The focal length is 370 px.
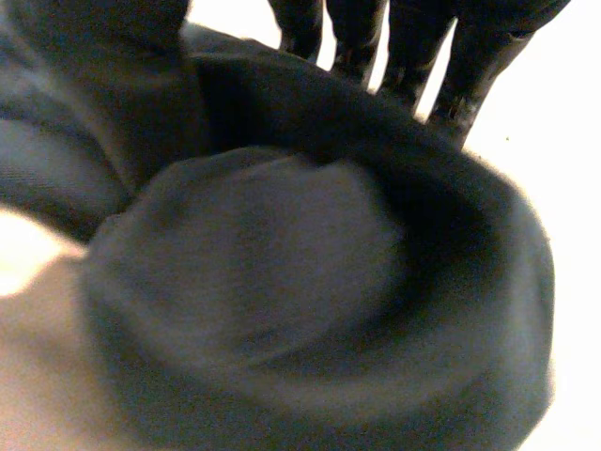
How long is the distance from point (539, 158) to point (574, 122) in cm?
7.2

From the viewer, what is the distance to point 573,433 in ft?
1.392

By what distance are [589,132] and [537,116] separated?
68 millimetres

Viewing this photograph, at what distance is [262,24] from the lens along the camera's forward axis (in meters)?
0.647

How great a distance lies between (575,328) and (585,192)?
179 millimetres

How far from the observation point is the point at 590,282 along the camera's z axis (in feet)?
1.503

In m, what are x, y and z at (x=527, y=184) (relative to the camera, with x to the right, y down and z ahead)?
(0.315, -0.052, 0.502)

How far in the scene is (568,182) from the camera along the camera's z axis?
493 millimetres

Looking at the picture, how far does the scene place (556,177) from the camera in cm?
49.7

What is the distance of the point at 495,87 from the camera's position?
0.544 m

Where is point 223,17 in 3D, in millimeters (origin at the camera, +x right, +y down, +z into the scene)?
(-133, -373, 669)

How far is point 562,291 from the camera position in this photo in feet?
1.516

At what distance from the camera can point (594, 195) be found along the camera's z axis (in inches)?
19.00

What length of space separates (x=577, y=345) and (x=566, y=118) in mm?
305

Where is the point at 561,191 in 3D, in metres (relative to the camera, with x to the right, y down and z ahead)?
(0.354, -0.042, 0.492)

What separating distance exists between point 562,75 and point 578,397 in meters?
0.433

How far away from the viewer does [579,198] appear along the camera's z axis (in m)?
0.485

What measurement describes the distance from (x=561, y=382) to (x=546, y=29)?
1.637ft
